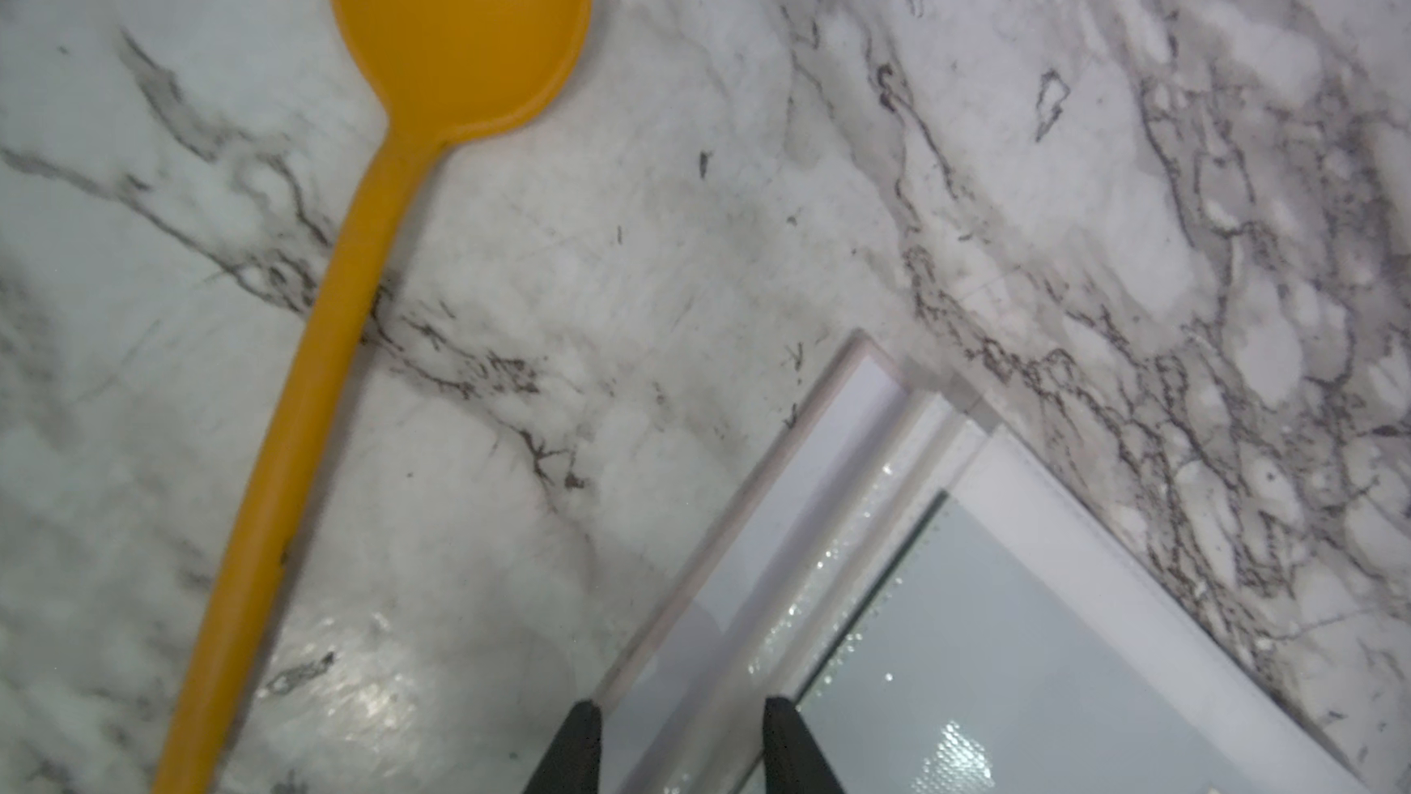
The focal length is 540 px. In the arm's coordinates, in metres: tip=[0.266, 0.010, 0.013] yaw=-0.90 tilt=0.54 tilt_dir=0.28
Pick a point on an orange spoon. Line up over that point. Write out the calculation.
Orange spoon: pixel (375, 255)
Where the gripper would land: (669, 713)
Gap right in the image ≈ -0.048 m
Gap up in the image ≈ 0.074 m
Image right, in the arm's axes = (cos(yaw), sin(yaw)) = (cos(-0.90), sin(-0.90)) = (0.622, -0.783)
Image up, in the arm's axes = (-sin(yaw), cos(yaw)) = (0.783, 0.622)
Move = gap right * image right + gap up * image up = -0.048 * (0.622, -0.783) + 0.074 * (0.783, 0.622) = (0.028, 0.084) m
Target = tip + move = (0.266, 0.010) + (0.028, 0.084) = (0.294, 0.094) m
Length of the move = sqrt(0.028^2 + 0.084^2) = 0.089 m
Lined up before moving (within 0.02 m)? 0.089 >= 0.02, so no
